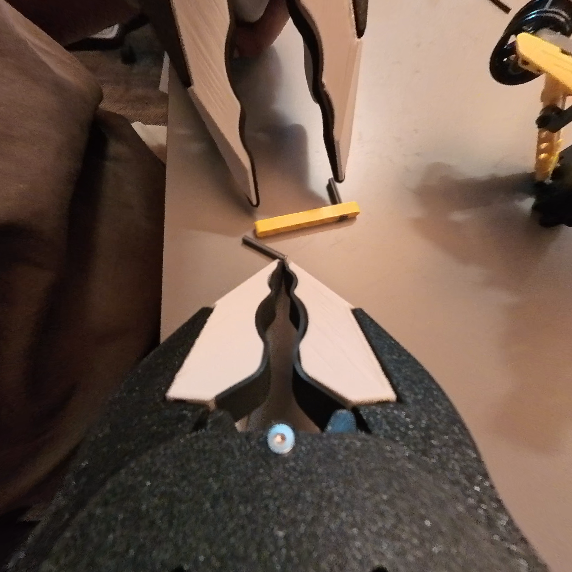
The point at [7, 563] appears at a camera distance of 17.9 cm.
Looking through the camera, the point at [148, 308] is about 16.7 cm away.
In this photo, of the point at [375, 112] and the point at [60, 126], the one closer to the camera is the point at [60, 126].
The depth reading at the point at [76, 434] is 16.6 cm.
